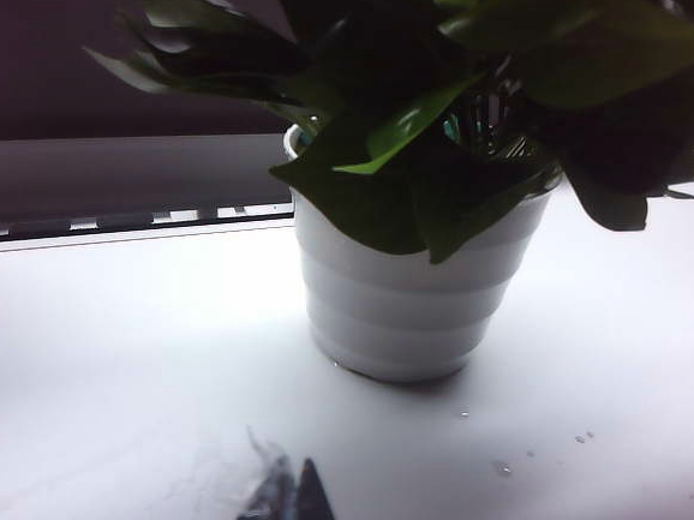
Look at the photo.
Tell me how far into the scene the point at (542, 163) sits, measured from the camera. Round it.
Approx. 7 inches.
Find out if the point at (647, 480) is farther than 19 inches from the camera
Answer yes or no.
No.
What's the camera depth reading for the point at (526, 502)? Round it.
Approx. 11 inches.
So how far is the point at (185, 141) from the point at (542, 163)? Round it.
Approx. 17 inches.
Can you tell how far the point at (211, 290) is from the camera? Round it.
Approx. 16 inches.
In this picture, how far from the camera is the point at (108, 89)? Round it.
Approx. 20 inches.
Tell me if the point at (593, 51) is farther away than the point at (185, 141). Answer yes or no.
No.
